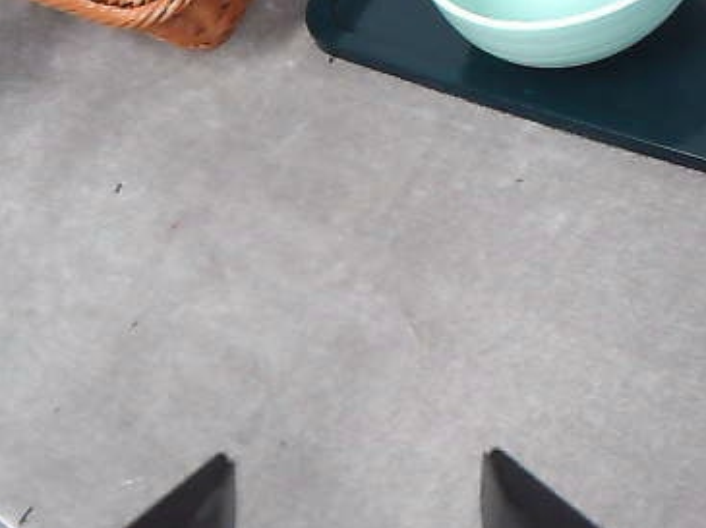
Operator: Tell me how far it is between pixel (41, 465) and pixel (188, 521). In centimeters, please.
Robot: 30.7cm
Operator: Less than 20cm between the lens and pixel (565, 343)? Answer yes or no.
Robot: no
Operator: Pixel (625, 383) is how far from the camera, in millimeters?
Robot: 311mm
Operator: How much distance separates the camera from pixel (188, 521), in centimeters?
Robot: 9.9cm
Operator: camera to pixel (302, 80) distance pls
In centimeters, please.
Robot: 42.3cm
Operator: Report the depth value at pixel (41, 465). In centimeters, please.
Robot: 37.7cm
